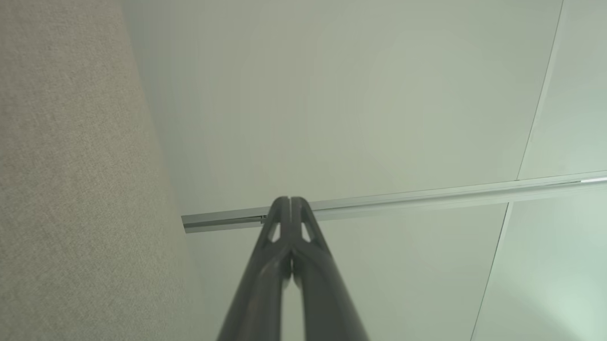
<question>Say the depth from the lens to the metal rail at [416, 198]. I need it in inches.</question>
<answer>34.1 in</answer>
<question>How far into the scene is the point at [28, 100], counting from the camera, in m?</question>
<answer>0.173 m</answer>
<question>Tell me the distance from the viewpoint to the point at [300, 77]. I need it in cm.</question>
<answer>68.6 cm</answer>
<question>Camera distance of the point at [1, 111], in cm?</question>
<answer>15.2 cm</answer>
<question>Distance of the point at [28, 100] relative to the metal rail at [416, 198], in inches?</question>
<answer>34.7 in</answer>
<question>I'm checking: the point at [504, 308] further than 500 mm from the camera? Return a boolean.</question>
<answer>true</answer>
